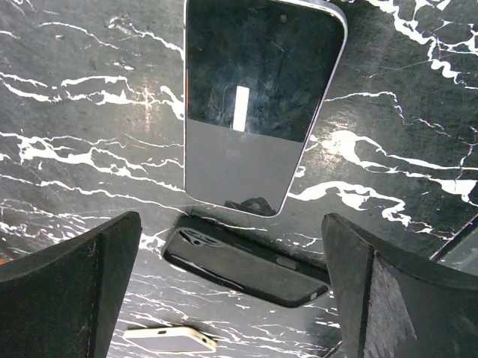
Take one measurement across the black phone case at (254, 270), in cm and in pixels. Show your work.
Physical size ~ 15.4 cm
Edge pixels: (170, 235), (318, 297)
Size in the image = sqrt((318 - 170)**2 + (297 - 235)**2) = 160 px
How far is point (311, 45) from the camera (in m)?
0.140
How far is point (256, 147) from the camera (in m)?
0.199
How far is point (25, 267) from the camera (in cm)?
8.2
